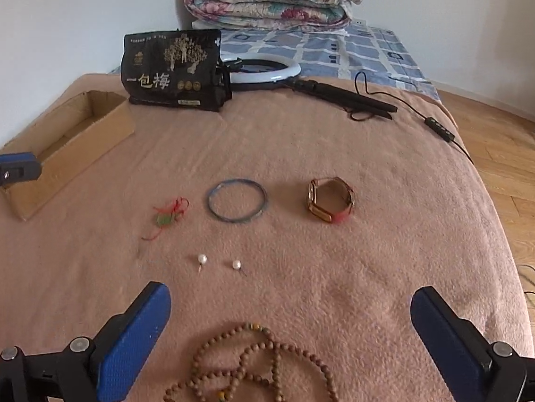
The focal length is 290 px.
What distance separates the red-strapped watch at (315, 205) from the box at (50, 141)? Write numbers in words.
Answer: Fifty-one centimetres.
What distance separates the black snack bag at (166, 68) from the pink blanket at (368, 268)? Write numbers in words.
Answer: Forty-nine centimetres.
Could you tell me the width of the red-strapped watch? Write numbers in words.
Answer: Six centimetres.
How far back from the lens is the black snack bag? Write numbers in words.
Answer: Forty-eight centimetres.
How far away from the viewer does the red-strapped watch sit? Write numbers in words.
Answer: Thirty-two centimetres.
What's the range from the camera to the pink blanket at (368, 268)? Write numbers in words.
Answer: Twenty-eight centimetres.
